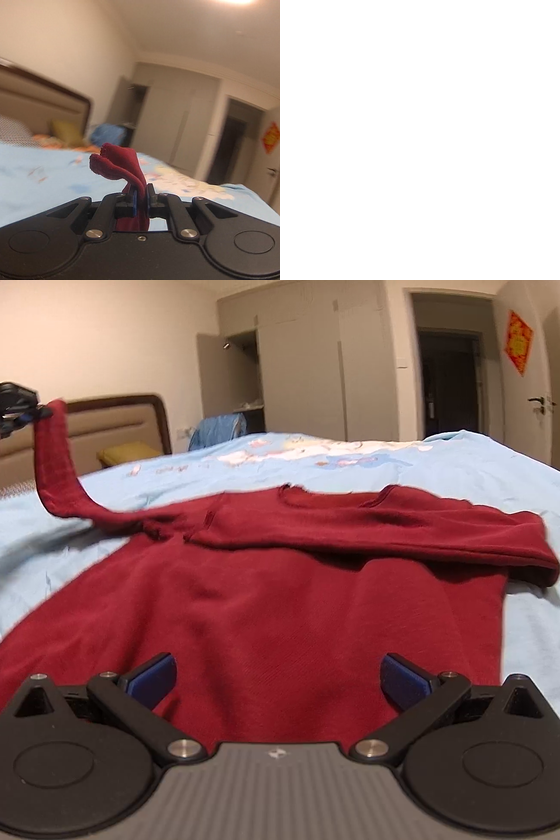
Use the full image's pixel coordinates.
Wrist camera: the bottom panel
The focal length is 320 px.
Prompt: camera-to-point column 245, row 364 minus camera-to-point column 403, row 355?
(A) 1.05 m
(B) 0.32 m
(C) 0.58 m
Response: A

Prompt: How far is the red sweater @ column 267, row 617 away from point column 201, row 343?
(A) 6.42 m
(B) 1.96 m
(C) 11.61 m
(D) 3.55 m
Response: D

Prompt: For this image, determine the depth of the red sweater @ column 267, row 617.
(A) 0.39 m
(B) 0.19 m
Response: B

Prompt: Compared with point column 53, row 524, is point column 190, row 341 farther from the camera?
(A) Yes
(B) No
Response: A

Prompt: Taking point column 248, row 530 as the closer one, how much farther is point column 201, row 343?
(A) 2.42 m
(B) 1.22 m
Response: A

